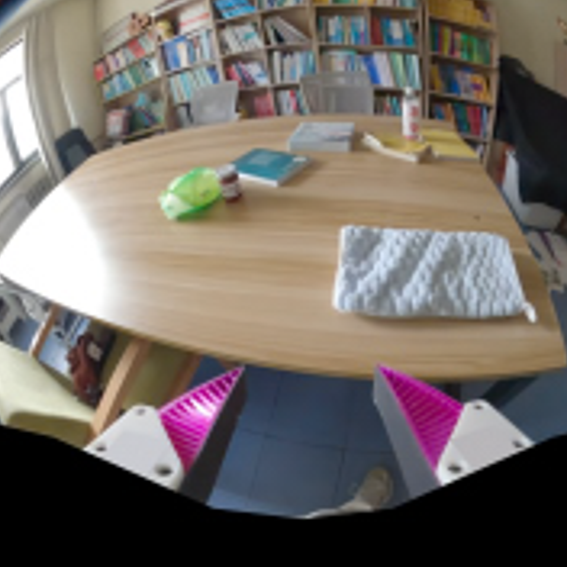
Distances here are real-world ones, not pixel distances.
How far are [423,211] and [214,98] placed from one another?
7.159 ft

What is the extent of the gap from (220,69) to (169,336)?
2315 mm

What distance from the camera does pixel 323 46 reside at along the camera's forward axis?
60.29 inches

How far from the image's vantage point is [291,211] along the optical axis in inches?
26.06

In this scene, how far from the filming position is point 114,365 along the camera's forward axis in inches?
30.05

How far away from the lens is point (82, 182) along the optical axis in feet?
4.170

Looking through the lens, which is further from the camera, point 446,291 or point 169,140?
point 169,140

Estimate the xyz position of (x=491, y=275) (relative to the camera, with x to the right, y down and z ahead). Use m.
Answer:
(0.365, -0.008, 0.399)

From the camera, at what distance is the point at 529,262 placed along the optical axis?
43.1 cm

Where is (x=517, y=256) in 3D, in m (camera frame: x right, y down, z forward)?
(0.503, -0.049, 0.451)

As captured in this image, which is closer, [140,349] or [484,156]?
[140,349]

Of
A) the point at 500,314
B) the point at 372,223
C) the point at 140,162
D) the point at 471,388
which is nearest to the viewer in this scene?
the point at 500,314

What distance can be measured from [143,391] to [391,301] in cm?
72.8

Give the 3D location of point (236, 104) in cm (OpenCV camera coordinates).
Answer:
(-43.5, -153.8, 207.4)

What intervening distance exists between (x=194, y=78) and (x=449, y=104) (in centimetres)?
217.3

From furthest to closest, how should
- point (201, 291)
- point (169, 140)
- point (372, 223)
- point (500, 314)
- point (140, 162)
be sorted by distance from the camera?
point (169, 140)
point (140, 162)
point (372, 223)
point (201, 291)
point (500, 314)

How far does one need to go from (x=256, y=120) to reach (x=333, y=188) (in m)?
0.839

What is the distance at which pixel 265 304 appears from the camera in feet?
1.606

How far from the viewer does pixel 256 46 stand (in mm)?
1608

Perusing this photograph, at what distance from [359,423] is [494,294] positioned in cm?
78.5

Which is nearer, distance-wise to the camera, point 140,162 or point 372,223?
point 372,223

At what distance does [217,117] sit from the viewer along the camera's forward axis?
205.6 centimetres

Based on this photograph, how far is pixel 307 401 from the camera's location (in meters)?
1.063
